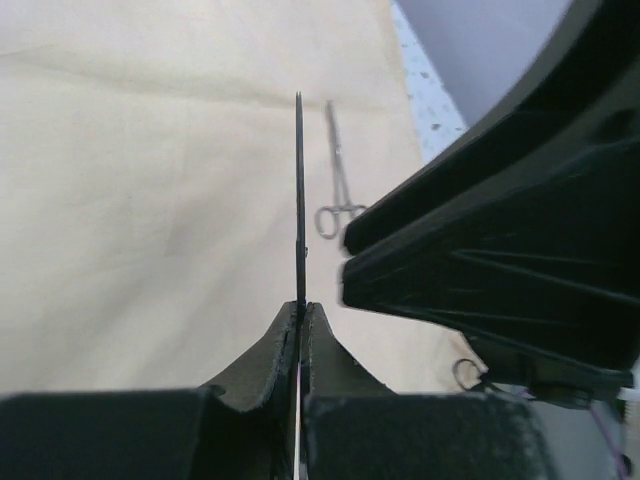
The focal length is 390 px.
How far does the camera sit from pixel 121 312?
22.3cm

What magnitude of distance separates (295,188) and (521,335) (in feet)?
0.771

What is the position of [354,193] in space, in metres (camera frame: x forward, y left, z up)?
(0.364, -0.026, 0.046)

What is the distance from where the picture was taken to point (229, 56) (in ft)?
0.965

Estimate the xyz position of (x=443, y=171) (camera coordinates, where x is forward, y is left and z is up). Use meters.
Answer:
(0.127, -0.038, 0.023)

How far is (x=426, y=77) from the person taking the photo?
0.486 metres

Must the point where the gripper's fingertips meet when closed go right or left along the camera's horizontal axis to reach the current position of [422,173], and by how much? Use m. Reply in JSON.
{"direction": "right", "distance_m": 0.041}

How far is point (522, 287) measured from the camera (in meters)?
0.106

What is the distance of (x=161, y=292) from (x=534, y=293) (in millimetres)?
208

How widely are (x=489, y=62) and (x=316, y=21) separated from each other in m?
0.262

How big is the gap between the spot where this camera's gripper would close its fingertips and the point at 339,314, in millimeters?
189

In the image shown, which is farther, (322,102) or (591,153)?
(322,102)

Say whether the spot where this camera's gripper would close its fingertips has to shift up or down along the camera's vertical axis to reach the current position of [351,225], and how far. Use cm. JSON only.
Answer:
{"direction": "up", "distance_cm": 3.1}

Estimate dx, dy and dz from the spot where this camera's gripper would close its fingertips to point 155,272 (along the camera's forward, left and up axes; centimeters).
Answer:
(9.1, 9.7, 0.6)

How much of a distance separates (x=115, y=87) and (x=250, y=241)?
130 millimetres

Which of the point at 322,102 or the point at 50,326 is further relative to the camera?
the point at 322,102

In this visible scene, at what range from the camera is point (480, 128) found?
125 millimetres

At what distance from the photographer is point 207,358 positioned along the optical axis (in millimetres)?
252

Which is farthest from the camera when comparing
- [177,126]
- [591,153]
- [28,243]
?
[177,126]

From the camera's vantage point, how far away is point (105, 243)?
223 mm

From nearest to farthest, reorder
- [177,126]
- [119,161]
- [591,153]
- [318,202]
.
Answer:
[591,153], [119,161], [177,126], [318,202]

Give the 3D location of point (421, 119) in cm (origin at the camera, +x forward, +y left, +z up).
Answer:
(46.1, -11.3, 14.7)

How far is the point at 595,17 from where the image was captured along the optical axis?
10.0 centimetres

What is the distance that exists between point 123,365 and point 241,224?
11.7cm

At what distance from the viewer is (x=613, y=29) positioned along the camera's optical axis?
10.0 cm

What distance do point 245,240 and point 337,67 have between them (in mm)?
200

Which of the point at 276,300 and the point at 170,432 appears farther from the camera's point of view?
the point at 276,300
